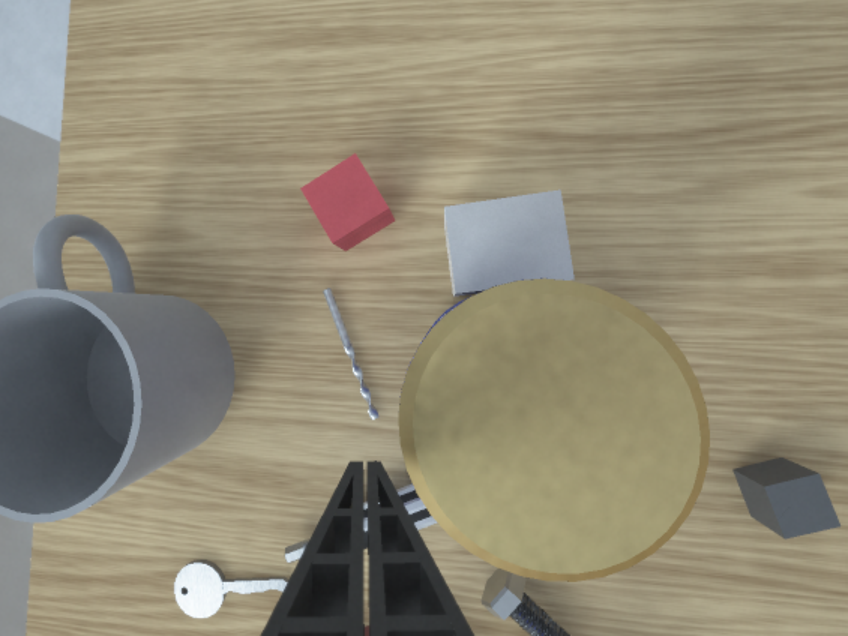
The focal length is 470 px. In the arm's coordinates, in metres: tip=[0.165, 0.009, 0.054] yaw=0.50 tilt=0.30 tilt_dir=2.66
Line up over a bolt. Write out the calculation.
Bolt: pixel (518, 605)
Where the gripper would land: (401, 393)
Gap right in the image ≈ 0.050 m
Gap up in the image ≈ -0.086 m
Image right, in the arm's axes = (cos(yaw), sin(yaw)) = (cos(0.50), sin(0.50)) = (0.878, 0.479)
Image up, in the arm's axes = (-sin(yaw), cos(yaw)) = (-0.479, 0.878)
Move = gap right × image right + gap up × image up = 0.050 × (0.878, 0.479) + (-0.086) × (-0.479, 0.878) = (0.085, -0.052) m
Goal = tip + move = (0.165, 0.009) + (0.085, -0.052) = (0.250, -0.043) m
Distance to move = √(0.085² + (-0.052)²) = 0.100 m
Lined up before moving (within 0.02 m)? 0.100 ≥ 0.02, so no
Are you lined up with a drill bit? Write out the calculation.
Drill bit: pixel (348, 350)
Where the gripper would land: (401, 393)
Gap right in the image ≈ -0.026 m
Gap up in the image ≈ 0.021 m
Image right, in the arm's axes = (cos(yaw), sin(yaw)) = (cos(0.50), sin(0.50)) = (0.878, 0.479)
Image up, in the arm's axes = (-sin(yaw), cos(yaw)) = (-0.479, 0.878)
Move = gap right × image right + gap up × image up = -0.026 × (0.878, 0.479) + 0.021 × (-0.479, 0.878) = (-0.033, 0.006) m
Goal = tip + move = (0.165, 0.009) + (-0.033, 0.006) = (0.132, 0.015) m
Distance to move = √((-0.033)² + 0.006²) = 0.034 m
Lined up (within 0.02 m)? 0.034 ≥ 0.02, so no
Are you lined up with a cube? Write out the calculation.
Cube: pixel (787, 497)
Where the gripper would land: (401, 393)
Gap right in the image ≈ 0.150 m
Gap up in the image ≈ -0.033 m
Image right, in the arm's axes = (cos(yaw), sin(yaw)) = (cos(0.50), sin(0.50)) = (0.878, 0.479)
Image up, in the arm's axes = (-sin(yaw), cos(yaw)) = (-0.479, 0.878)
Move = gap right × image right + gap up × image up = 0.150 × (0.878, 0.479) + (-0.033) × (-0.479, 0.878) = (0.148, 0.043) m
Goal = tip + move = (0.165, 0.009) + (0.148, 0.043) = (0.313, 0.052) m
Distance to move = √(0.148² + 0.043²) = 0.154 m
Lined up (within 0.02 m)? 0.154 ≥ 0.02, so no
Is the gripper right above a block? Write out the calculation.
Block: pixel (506, 242)
Where the gripper would land: (401, 393)
Gap right in the image ≈ 0.045 m
Gap up in the image ≈ 0.066 m
Image right, in the arm's axes = (cos(yaw), sin(yaw)) = (cos(0.50), sin(0.50)) = (0.878, 0.479)
Image up, in the arm's axes = (-sin(yaw), cos(yaw)) = (-0.479, 0.878)
Move = gap right × image right + gap up × image up = 0.045 × (0.878, 0.479) + 0.066 × (-0.479, 0.878) = (0.008, 0.080) m
Goal = tip + move = (0.165, 0.009) + (0.008, 0.080) = (0.173, 0.089) m
Distance to move = √(0.008² + 0.080²) = 0.080 m
Lined up (within 0.02 m)? 0.080 ≥ 0.02, so no
